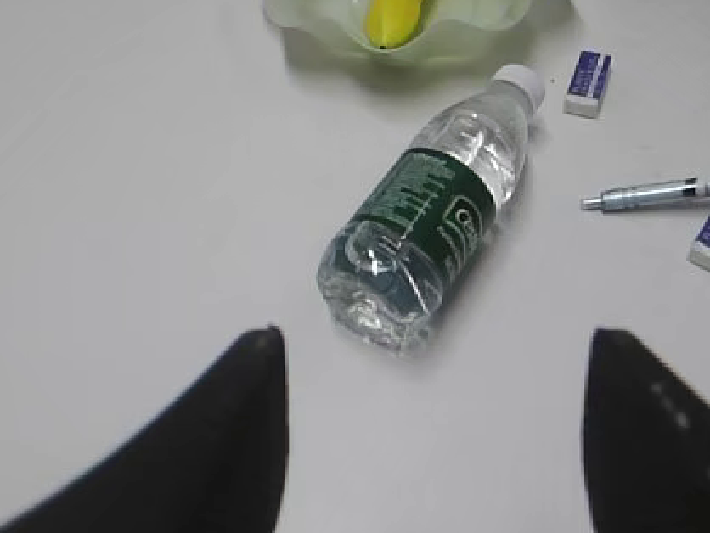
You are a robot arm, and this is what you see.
**Question:** If the photo were rotated 90 degrees clockwise, which would be further right: the bottle at (x=389, y=267) or the white cap at (x=518, y=75)?
**Answer:** The white cap.

**Question:** Horizontally in the camera view, the space between the white cap at (x=518, y=75) and the bottle at (x=389, y=267) lies on which side of the bottle at (x=389, y=267), left or right?
**Answer:** Right.

**Question:** To bring the white cap at (x=518, y=75) toward the bottle at (x=389, y=267), should the gripper drag it rightward in the image?
**Answer:** No.

